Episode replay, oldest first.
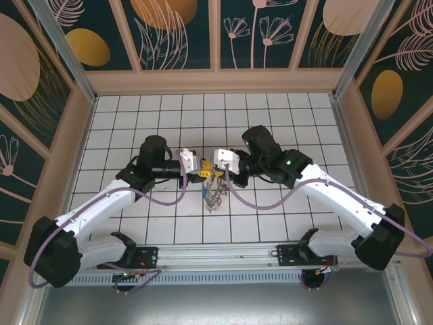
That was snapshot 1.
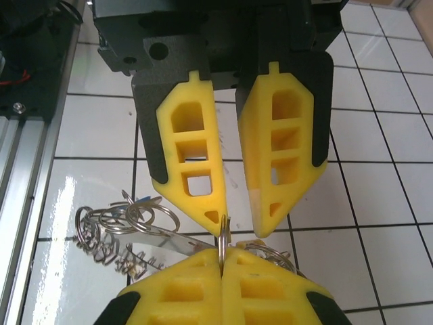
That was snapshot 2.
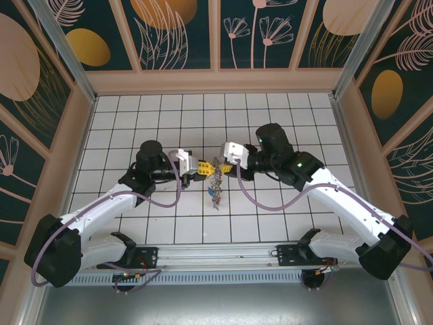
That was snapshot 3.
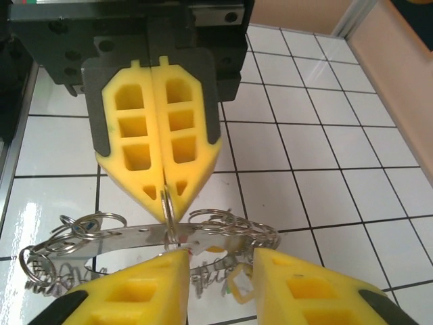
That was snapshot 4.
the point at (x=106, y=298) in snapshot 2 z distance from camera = 27.9 cm.
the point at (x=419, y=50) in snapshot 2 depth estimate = 57.2 cm.
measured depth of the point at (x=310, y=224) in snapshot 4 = 40.6 cm.
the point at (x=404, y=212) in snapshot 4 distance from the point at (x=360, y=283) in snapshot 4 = 49.9 cm.
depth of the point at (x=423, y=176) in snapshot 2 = 42.7 cm.
